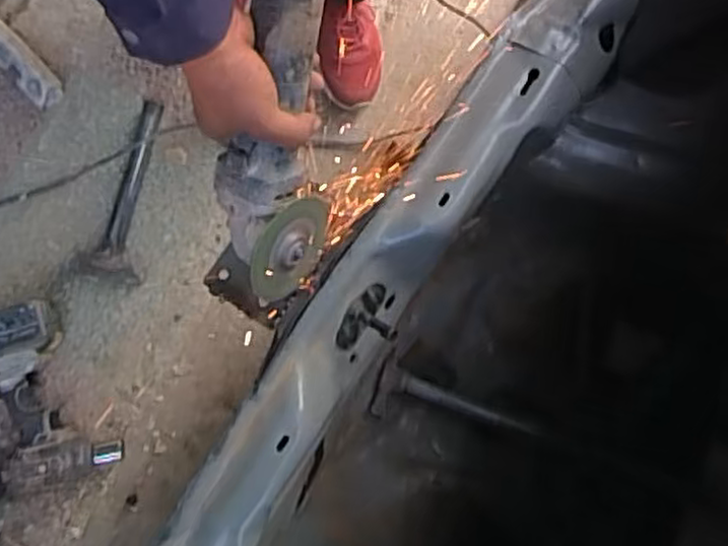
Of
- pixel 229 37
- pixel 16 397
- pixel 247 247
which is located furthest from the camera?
pixel 16 397

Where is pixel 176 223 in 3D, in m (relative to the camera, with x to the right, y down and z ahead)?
(-0.298, -0.079, 1.150)

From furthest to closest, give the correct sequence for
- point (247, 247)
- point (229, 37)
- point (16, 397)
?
1. point (16, 397)
2. point (247, 247)
3. point (229, 37)

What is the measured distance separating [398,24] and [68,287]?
68.7 centimetres

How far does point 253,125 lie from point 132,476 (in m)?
0.750

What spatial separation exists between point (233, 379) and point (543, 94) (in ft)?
2.178

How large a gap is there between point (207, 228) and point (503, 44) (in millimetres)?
613

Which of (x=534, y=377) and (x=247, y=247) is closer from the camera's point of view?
(x=247, y=247)

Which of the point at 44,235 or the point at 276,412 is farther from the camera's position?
the point at 44,235

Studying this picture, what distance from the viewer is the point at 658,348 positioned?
1072mm

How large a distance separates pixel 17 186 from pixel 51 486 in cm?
45.9

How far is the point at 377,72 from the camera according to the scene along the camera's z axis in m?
1.178

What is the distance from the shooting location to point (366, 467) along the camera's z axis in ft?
3.587

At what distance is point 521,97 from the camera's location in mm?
689

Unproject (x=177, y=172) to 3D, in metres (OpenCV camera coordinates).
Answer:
(-0.300, -0.162, 1.154)

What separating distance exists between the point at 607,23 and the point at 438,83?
1.670ft

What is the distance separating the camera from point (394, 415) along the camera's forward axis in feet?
3.653

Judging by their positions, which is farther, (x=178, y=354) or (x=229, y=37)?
(x=178, y=354)

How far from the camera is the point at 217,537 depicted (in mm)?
645

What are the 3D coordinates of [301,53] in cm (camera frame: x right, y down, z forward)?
(-5.0, -17.3, 56.2)

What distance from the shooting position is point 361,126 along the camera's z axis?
119.1 cm

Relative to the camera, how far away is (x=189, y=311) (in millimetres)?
1149

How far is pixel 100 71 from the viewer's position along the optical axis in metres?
1.168
